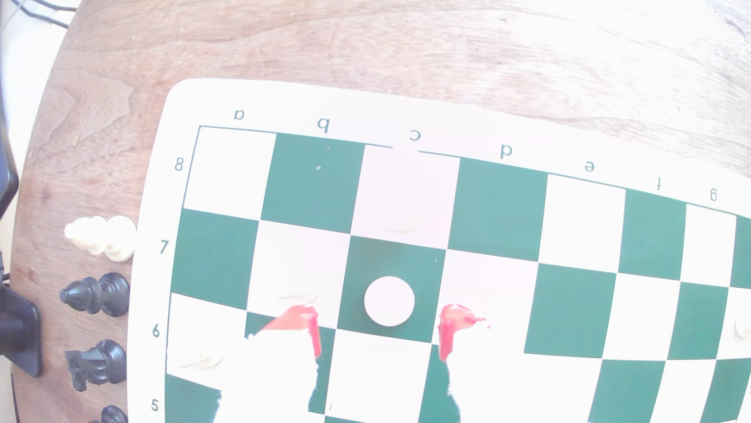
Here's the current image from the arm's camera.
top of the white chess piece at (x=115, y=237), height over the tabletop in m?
0.042 meters
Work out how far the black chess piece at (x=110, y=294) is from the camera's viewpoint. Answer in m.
0.176 meters
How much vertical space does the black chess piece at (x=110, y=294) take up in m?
0.042 meters
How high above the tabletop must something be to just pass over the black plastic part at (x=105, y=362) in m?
0.037 meters
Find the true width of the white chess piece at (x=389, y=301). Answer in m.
0.019 meters
